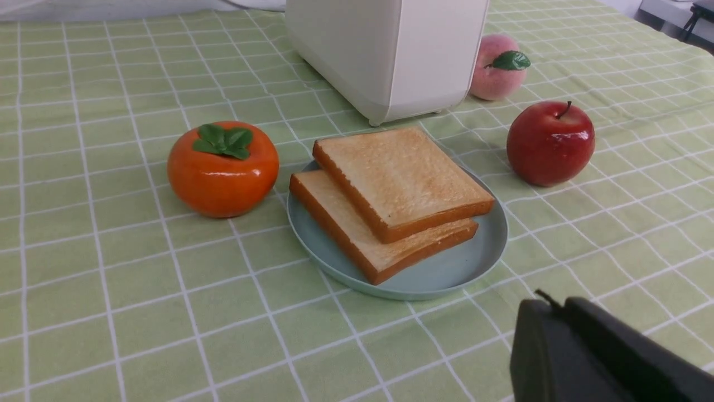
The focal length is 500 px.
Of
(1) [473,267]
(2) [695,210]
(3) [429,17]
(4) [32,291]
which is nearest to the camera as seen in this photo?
(4) [32,291]

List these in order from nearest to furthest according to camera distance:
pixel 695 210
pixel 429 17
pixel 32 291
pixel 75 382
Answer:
pixel 75 382, pixel 32 291, pixel 429 17, pixel 695 210

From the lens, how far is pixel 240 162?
387 millimetres

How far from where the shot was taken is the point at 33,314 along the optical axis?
32.2 cm

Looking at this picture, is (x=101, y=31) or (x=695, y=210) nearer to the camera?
(x=695, y=210)

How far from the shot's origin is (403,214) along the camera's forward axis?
0.387 meters

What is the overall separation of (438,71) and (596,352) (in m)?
0.455

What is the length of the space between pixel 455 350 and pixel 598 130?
0.418 metres

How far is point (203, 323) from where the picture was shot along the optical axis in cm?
33.5

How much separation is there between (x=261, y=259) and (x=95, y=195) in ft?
0.500

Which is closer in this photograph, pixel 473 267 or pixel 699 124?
pixel 473 267

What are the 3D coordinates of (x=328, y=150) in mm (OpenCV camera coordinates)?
(-27, -48, 426)

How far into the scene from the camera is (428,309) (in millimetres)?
372

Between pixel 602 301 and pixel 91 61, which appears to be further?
pixel 91 61

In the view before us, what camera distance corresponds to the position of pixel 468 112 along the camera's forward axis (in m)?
0.613

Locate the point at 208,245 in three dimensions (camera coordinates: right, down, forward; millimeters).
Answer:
(-117, 30, 387)

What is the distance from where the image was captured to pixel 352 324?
352 millimetres

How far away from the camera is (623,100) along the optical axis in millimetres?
712

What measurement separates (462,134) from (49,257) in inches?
16.31

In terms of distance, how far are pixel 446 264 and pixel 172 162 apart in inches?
8.99

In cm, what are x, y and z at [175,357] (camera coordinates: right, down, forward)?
(-11.5, 9.3, 31.4)

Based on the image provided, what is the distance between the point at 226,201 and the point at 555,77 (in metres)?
0.558

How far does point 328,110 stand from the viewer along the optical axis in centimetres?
56.8
